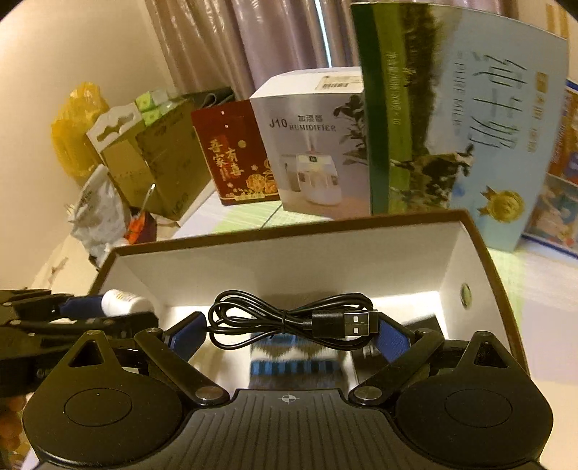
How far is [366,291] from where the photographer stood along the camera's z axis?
26.0 centimetres

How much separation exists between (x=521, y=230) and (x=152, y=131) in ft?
3.504

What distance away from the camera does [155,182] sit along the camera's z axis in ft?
2.954

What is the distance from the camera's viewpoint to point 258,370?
22.4 cm

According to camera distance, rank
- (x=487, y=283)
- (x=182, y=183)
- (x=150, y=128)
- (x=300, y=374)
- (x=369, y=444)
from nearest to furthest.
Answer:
(x=369, y=444) < (x=487, y=283) < (x=300, y=374) < (x=150, y=128) < (x=182, y=183)

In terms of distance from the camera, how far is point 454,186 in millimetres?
243

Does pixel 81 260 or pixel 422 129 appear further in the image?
pixel 81 260

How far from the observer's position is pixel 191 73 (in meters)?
1.281

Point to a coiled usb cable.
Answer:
(289, 318)

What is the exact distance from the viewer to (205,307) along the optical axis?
309 millimetres

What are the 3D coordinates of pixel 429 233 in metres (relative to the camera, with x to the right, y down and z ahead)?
(0.112, -0.014, 0.194)

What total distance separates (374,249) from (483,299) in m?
0.098

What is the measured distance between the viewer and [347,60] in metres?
0.941

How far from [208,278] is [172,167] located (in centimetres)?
87.0

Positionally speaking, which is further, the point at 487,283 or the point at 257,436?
the point at 487,283

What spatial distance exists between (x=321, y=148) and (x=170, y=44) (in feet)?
5.192

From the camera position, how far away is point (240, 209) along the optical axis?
0.422 metres

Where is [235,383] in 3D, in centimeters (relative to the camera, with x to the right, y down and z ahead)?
(-5.3, 13.3, 24.4)
